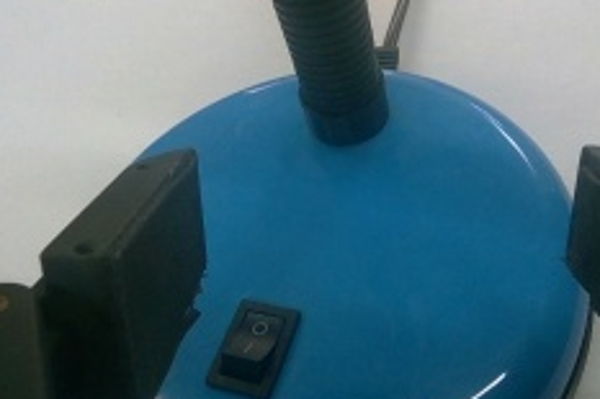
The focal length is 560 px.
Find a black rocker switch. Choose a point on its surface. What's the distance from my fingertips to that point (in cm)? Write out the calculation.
Where the fingertips would meet: pixel (390, 233), depth ≈ 11.2 cm
Black rocker switch: pixel (258, 338), depth ≈ 12.1 cm
Forward = object depth - fingertip depth = 12.1 - 11.2 = 0.9 cm
Right of the fingertips ≈ -2.8 cm
Down from the fingertips ≈ 2.4 cm
Total distance = √(forward² + right² + down²) = √(0.9² + (-2.8)² + 2.4²) = 3.8 cm
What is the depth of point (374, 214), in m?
0.14
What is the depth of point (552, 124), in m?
0.19
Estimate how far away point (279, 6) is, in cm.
13.0
